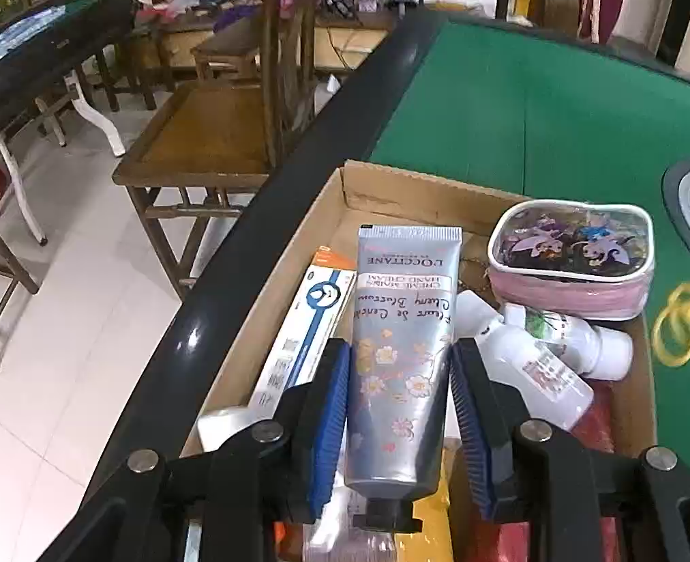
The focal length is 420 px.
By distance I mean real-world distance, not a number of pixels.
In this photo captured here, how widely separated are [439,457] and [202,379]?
0.169m

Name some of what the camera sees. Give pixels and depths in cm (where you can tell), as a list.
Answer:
- long slim carton [303, 328]: 22.3 cm
- yellow looped strap [686, 328]
- grey hand cream tube [403, 356]: 11.7 cm
- pink-edged pouch [569, 252]: 20.6 cm

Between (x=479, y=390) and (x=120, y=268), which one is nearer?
(x=479, y=390)

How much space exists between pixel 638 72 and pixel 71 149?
2.399 meters

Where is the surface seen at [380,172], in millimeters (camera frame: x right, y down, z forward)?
(23, -74, 278)

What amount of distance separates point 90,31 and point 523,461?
5.526 ft

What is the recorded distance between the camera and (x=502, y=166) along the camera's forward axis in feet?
1.107

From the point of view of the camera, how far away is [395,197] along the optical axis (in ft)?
0.941

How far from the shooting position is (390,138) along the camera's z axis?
36.9 centimetres

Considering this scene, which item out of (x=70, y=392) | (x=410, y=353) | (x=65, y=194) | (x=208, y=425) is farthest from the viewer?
(x=65, y=194)

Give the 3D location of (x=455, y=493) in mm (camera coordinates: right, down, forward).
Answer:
(50, 104, 180)

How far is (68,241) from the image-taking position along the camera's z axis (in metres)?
1.409

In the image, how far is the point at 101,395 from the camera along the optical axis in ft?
3.368

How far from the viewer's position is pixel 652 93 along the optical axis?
0.443 m

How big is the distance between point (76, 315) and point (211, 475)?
143.1 centimetres

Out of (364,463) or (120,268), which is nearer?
(364,463)

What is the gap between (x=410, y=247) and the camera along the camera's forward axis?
142 mm

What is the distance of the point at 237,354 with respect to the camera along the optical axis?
0.660ft
